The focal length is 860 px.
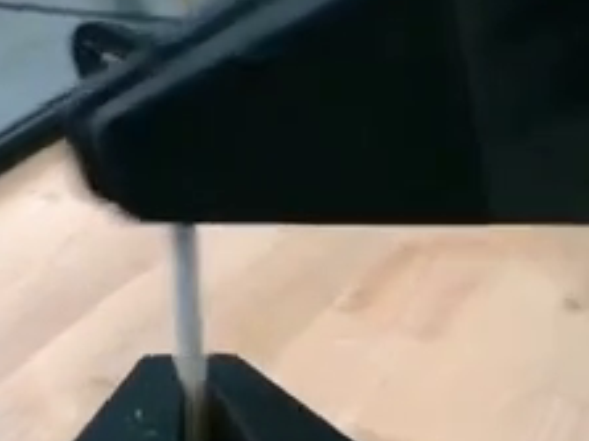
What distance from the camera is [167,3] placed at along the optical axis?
3.596 m

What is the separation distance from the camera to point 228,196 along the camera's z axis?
0.305 ft

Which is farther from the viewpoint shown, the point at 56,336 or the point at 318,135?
the point at 56,336

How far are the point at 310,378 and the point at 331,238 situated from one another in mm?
96

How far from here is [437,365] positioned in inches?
13.35

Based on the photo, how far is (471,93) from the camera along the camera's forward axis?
3.60 inches

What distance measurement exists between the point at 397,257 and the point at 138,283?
12.1 centimetres

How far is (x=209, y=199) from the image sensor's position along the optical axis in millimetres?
93

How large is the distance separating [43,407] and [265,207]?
28.0 centimetres

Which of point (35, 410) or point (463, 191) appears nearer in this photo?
point (463, 191)

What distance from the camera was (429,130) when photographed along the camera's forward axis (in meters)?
0.092

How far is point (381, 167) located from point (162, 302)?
0.313m

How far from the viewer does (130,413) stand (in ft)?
0.272

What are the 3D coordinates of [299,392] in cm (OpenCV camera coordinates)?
(0.1, 6.6, 33.5)

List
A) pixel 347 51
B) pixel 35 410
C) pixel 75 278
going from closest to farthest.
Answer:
pixel 347 51 < pixel 35 410 < pixel 75 278

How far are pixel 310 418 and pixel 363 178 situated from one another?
26 millimetres

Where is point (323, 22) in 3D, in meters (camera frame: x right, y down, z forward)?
(0.002, -0.019, 0.087)

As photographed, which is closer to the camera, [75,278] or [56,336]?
[56,336]

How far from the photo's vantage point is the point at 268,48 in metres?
0.088

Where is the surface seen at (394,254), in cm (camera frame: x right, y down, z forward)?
(4.3, 1.6, 40.3)

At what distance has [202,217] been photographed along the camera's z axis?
0.094 metres

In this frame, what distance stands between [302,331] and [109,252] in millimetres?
126

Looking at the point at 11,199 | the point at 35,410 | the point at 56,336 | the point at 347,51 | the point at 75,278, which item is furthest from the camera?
the point at 11,199
